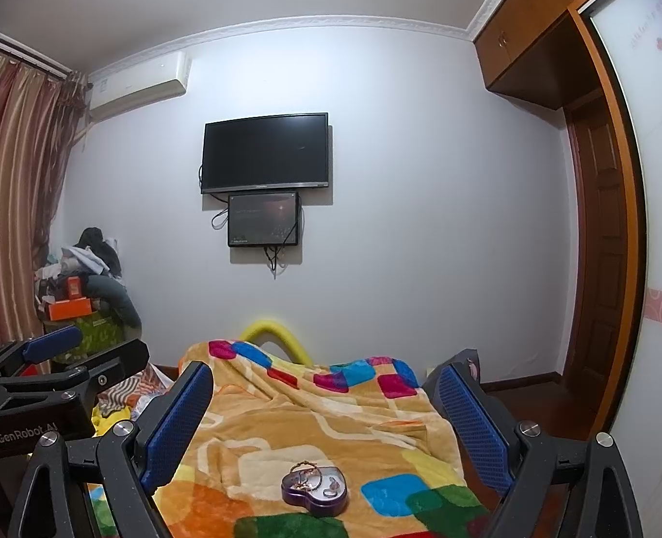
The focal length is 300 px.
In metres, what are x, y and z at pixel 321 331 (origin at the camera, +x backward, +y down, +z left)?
(-1.674, 0.354, 0.052)

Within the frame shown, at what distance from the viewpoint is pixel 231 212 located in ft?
5.104

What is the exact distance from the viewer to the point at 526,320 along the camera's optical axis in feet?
5.486

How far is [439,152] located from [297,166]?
833 mm

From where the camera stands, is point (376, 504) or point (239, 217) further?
point (239, 217)

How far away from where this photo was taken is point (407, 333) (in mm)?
1673

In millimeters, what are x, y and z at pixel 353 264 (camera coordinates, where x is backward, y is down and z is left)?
(-1648, -24, -125)

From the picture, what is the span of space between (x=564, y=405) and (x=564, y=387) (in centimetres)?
27.1

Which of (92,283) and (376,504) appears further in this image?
(92,283)

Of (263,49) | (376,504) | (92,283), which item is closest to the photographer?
(376,504)

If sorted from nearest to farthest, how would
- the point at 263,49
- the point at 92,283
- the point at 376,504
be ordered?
the point at 376,504 < the point at 92,283 < the point at 263,49

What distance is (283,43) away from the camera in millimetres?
1555

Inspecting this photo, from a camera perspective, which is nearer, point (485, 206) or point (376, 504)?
point (376, 504)

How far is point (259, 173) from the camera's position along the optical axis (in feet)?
5.074

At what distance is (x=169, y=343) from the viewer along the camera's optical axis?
168.3cm

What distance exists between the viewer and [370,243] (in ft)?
5.379

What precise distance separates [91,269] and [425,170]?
82.28 inches

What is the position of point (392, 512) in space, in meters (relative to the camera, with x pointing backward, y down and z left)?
(-0.317, 0.345, -0.092)

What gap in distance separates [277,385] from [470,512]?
63.1 centimetres

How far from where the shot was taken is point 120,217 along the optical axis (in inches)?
64.27

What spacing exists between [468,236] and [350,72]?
123.1cm

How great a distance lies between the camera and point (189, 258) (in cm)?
165.0

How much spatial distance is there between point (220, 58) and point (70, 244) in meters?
1.742
